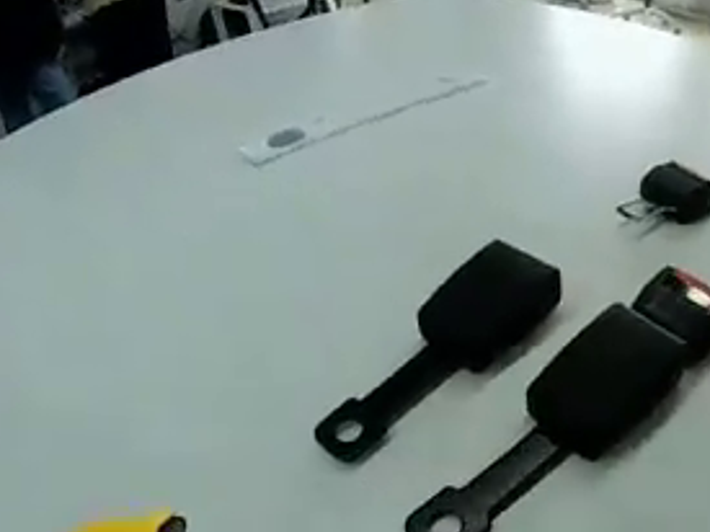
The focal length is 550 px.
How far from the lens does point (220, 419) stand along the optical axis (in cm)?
26.8

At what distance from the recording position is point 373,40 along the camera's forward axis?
2.577 feet

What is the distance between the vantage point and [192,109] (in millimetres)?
637

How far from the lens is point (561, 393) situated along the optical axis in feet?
0.74

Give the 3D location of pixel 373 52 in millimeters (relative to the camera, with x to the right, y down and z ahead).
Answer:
(16, -296, 724)

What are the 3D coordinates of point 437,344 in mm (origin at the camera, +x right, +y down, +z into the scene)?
(42, 40, 276)

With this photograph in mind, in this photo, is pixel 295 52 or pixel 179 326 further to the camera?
pixel 295 52

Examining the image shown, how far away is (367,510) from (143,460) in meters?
0.12

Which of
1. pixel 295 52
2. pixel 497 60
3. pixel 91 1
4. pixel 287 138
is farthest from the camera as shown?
pixel 91 1

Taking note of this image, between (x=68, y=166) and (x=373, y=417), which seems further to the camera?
(x=68, y=166)

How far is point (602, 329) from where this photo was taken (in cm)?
23.9

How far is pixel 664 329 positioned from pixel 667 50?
633mm

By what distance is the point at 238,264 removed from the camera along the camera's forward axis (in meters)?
0.37

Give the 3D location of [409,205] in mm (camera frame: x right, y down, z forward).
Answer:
(39, -44, 399)

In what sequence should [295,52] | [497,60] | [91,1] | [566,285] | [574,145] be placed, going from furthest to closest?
[91,1], [295,52], [497,60], [574,145], [566,285]

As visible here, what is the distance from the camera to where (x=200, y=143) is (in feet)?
1.79

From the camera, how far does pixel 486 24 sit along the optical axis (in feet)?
2.67

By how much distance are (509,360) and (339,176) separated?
234 millimetres

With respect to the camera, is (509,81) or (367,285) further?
(509,81)

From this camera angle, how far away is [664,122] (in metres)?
0.47

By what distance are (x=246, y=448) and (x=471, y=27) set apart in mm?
763

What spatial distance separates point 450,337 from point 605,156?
0.26 metres

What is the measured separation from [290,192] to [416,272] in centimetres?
15.0
